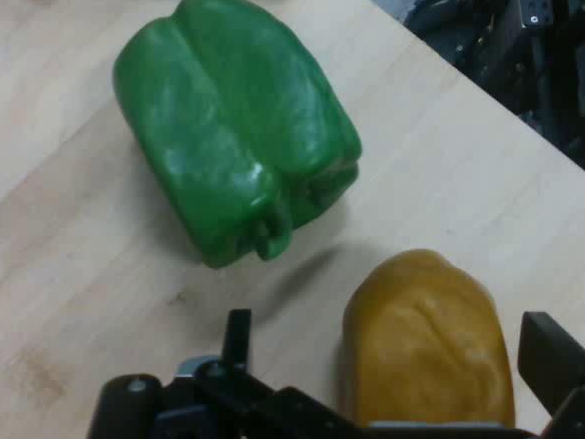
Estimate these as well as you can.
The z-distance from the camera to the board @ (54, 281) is 226 millimeters.
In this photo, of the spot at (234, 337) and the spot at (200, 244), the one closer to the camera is the spot at (234, 337).
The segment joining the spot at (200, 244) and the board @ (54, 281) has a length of 76 millimeters.
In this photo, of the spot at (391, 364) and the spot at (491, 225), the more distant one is the spot at (491, 225).
